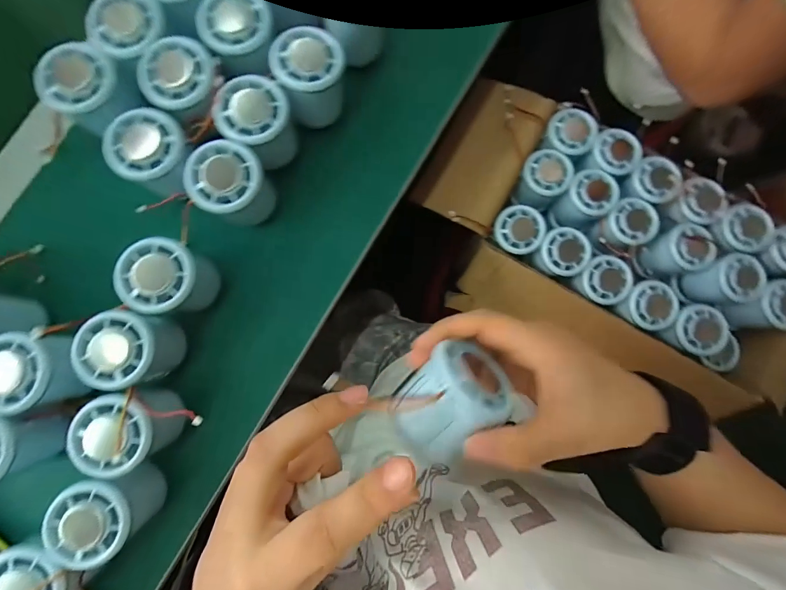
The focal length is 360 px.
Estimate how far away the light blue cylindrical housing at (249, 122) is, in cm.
30.8
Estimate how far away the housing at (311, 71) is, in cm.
31.2
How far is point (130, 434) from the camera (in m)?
0.251
